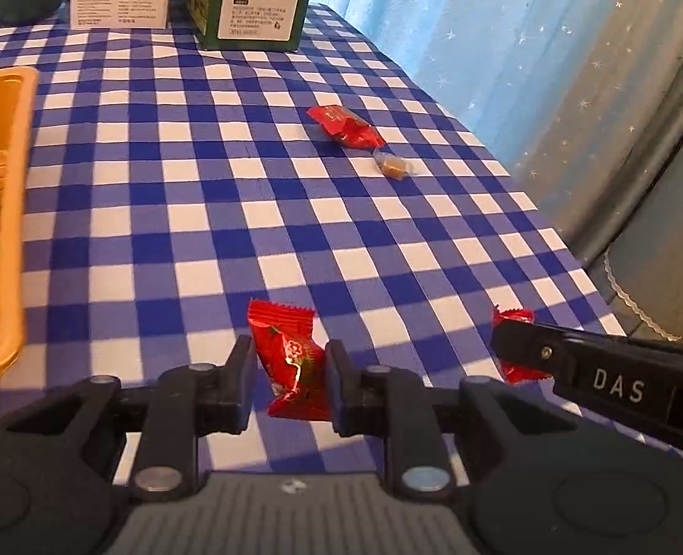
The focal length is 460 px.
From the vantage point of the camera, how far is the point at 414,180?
1.382 feet

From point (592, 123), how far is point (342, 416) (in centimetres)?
123.1

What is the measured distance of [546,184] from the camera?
1.210 meters

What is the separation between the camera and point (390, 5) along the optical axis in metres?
0.801

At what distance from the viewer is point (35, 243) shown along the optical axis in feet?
0.834

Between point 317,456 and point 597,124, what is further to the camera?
point 597,124

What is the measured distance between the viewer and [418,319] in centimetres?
31.2

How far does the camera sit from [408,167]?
1.378 ft

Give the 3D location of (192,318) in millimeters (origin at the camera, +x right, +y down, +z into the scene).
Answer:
(-88, 25, 262)

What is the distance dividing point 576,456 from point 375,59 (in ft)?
2.026

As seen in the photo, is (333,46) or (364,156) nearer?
(364,156)

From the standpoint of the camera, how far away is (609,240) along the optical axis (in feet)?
3.926

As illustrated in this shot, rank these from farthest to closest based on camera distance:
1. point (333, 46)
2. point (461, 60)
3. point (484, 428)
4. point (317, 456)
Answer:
point (461, 60) > point (333, 46) > point (317, 456) > point (484, 428)

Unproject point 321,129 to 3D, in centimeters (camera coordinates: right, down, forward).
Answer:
(-1.8, -14.5, 43.3)

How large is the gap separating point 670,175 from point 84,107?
4.282ft

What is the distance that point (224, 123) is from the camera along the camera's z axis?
1.300ft

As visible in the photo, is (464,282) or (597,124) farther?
(597,124)

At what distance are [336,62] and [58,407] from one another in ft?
1.847

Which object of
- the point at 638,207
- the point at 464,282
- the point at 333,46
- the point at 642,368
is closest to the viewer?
the point at 642,368

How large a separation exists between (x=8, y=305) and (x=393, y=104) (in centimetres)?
45.4

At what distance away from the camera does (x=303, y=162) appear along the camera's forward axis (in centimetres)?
38.9

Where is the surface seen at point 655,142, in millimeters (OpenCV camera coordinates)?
(865, -336, 985)

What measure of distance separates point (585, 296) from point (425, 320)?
0.600 feet
